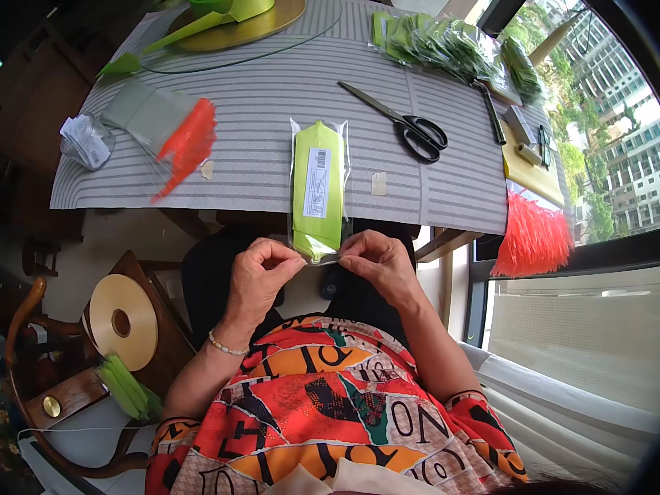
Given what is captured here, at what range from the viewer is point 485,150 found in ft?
1.255

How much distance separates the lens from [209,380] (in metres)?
0.263

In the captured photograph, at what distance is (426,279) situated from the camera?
113.2 centimetres

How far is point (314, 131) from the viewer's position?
32.3 cm

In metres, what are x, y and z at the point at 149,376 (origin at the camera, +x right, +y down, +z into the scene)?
(-0.512, 0.374, 0.517)

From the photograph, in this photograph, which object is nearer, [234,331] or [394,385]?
[394,385]

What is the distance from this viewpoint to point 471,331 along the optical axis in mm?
1026

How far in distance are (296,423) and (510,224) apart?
43.8 centimetres

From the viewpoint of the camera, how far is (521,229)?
0.358 meters

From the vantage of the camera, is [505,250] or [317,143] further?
[505,250]

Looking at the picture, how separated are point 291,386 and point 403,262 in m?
0.198

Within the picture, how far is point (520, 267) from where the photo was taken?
0.377 m

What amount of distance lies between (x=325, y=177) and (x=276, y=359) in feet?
0.837

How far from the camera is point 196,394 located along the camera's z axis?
253 millimetres

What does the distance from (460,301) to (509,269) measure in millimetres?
766

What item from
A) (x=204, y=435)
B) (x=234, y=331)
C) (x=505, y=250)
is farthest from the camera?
(x=505, y=250)

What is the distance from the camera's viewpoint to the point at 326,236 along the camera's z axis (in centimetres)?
33.8

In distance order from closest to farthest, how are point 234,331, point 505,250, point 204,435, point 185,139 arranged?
point 204,435 < point 234,331 < point 185,139 < point 505,250

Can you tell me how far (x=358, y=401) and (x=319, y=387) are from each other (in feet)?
0.156

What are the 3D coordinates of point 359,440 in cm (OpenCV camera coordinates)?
(2.9, 17.4, 17.9)

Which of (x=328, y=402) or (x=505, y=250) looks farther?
(x=505, y=250)

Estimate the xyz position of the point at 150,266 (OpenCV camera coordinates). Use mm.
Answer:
(-627, 68, 725)

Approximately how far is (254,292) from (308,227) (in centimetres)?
11.1
